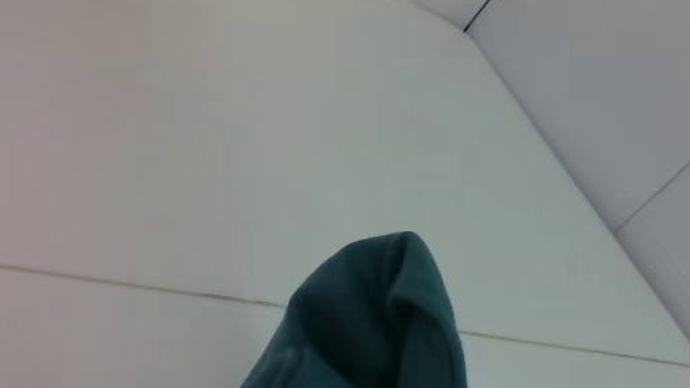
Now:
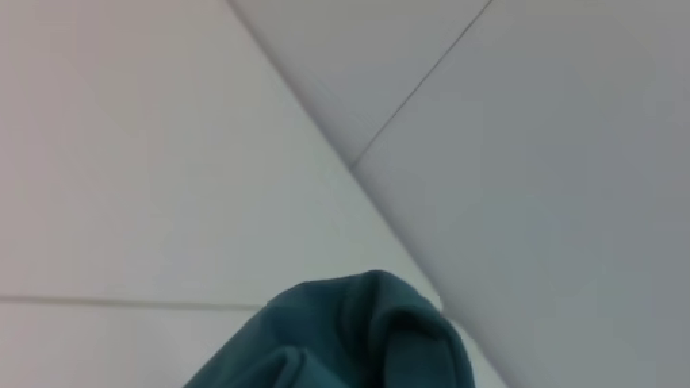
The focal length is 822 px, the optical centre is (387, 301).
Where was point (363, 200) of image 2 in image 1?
[627, 263]
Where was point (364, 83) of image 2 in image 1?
[632, 163]
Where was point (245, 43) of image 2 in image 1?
[525, 127]
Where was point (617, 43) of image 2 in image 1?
out of view
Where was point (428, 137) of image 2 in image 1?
out of view
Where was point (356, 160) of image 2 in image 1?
[620, 228]
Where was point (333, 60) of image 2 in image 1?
[603, 143]
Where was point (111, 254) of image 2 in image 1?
[476, 300]
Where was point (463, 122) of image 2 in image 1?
out of view
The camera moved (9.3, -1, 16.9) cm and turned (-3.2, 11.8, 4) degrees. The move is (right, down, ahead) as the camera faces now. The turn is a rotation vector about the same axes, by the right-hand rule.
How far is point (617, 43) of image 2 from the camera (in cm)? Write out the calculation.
Match in image 1: out of view, so can't triangulate
Depth by eye ≈ 70.0 cm
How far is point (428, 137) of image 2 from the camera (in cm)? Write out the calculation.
Match in image 1: out of view, so can't triangulate
Depth by eye ≈ 79.9 cm
